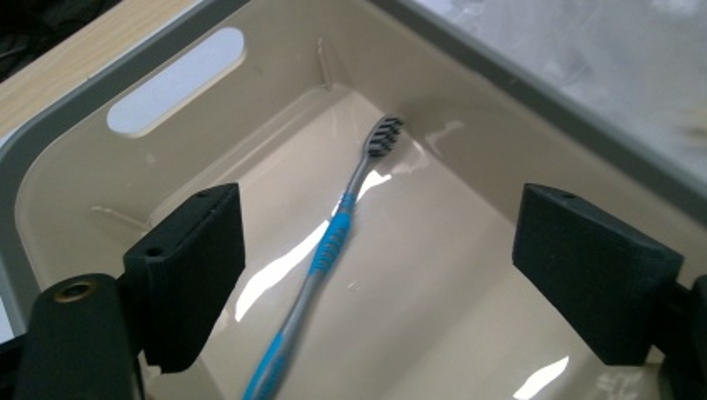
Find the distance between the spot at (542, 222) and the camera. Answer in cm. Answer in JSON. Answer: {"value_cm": 9.0}
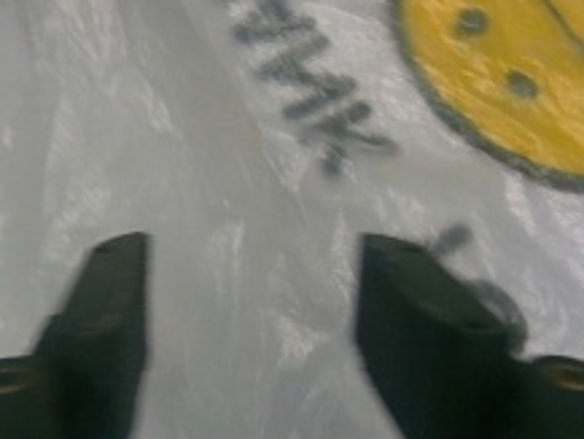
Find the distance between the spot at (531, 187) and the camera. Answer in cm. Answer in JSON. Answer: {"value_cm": 19.4}
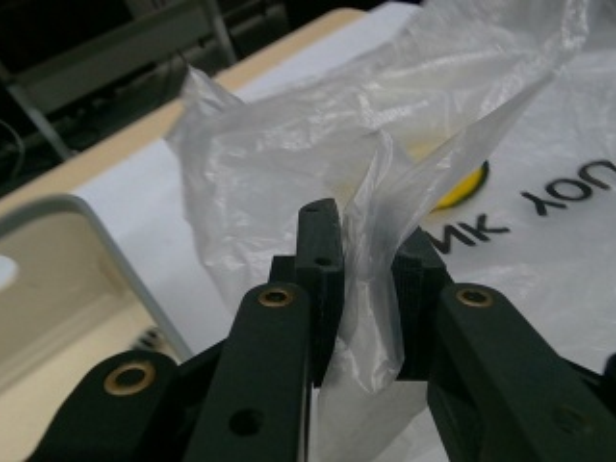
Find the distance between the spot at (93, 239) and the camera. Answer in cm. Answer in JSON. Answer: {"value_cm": 26.3}
